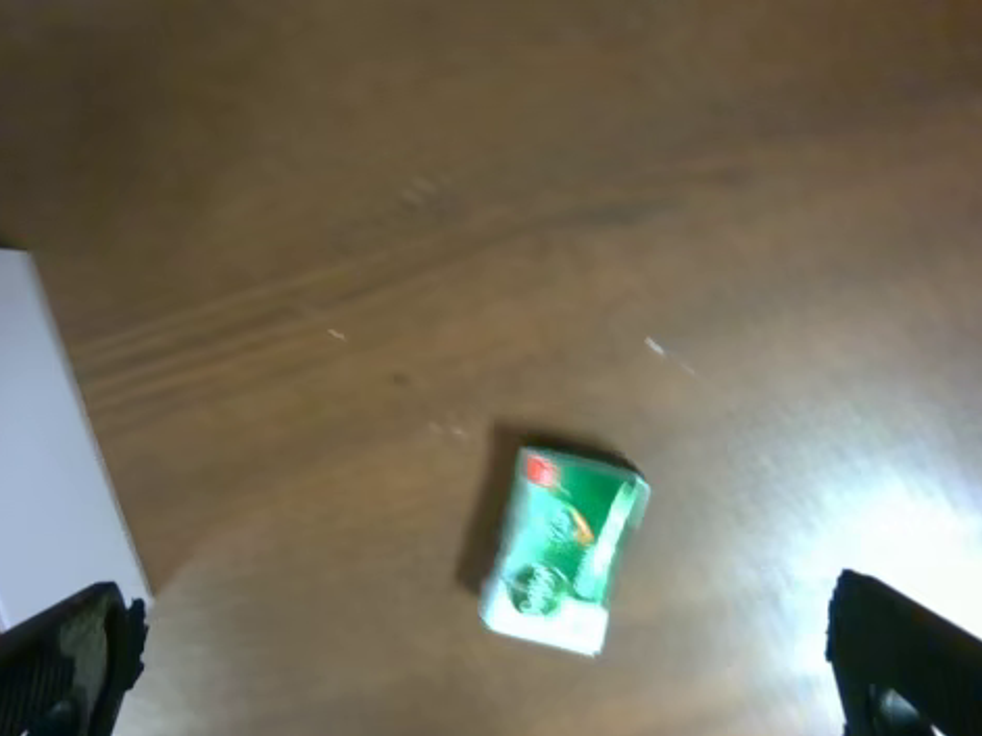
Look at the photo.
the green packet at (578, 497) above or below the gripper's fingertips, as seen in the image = above
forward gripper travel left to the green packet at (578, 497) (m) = 0.179
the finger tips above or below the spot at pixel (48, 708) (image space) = above
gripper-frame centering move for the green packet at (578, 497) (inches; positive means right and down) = +2.1, +4.1
